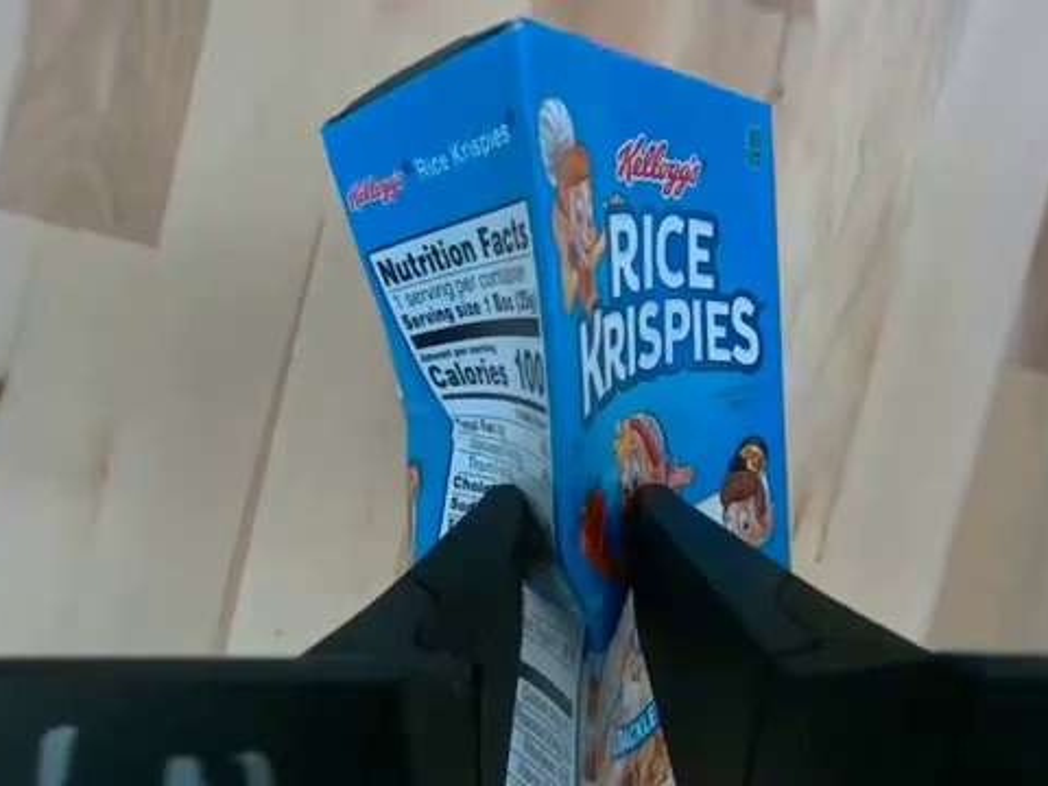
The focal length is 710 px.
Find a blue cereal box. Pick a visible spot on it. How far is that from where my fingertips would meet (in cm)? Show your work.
Where the fingertips would meet: pixel (574, 517), depth ≈ 10.9 cm
Blue cereal box: pixel (553, 171), depth ≈ 9.2 cm
Forward = object depth - fingertip depth = 9.2 - 10.9 = -1.7 cm
Right of the fingertips ≈ -0.4 cm
Down from the fingertips ≈ -4.8 cm
Total distance = sqrt(forward^2 + right^2 + down^2) = sqrt((-1.7)^2 + (-0.4)^2 + (-4.8)^2) = 5.1 cm
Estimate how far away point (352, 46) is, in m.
0.204
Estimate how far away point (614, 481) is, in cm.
10.4
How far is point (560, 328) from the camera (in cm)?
9.5
